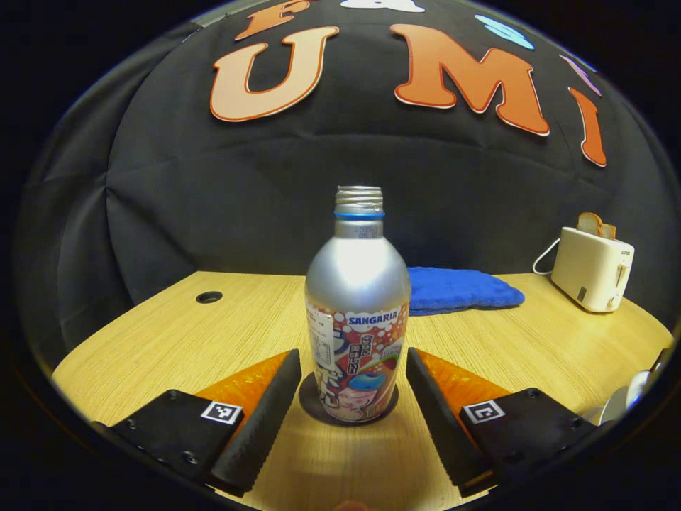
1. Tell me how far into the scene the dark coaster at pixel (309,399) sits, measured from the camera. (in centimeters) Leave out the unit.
15.1
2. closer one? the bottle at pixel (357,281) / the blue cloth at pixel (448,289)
bottle
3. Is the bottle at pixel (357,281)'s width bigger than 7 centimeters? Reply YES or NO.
NO.
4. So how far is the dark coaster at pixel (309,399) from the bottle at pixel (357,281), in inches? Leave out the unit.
5.3
